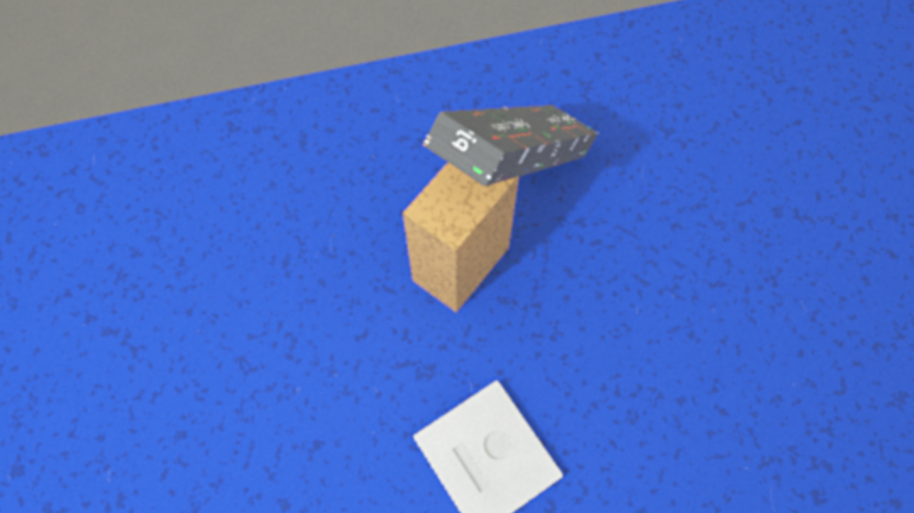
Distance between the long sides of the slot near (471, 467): 0.3 inches
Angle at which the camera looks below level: 67°
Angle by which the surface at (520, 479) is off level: 0°
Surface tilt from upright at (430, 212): 90°
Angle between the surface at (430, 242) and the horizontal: 89°
